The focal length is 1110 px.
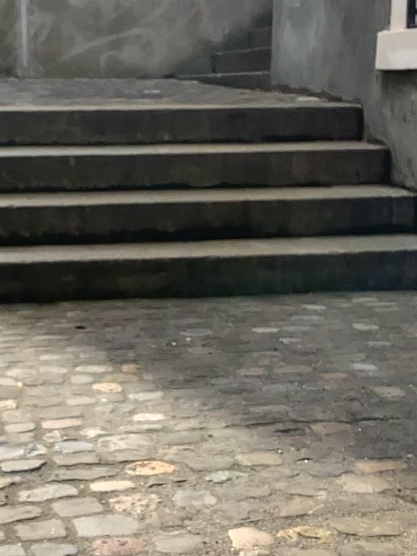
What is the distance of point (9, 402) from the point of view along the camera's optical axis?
2597 millimetres

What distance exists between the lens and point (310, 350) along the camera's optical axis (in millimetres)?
3123

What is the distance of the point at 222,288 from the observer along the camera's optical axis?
383 cm

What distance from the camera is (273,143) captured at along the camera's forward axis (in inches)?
187

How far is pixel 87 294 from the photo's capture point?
3.71 metres

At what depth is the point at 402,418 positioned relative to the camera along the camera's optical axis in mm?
2528

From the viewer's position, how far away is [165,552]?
180cm

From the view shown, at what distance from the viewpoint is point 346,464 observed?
2225 mm

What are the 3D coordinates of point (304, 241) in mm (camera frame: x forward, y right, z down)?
(4113, 349, -132)

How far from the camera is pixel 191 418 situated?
8.23 feet
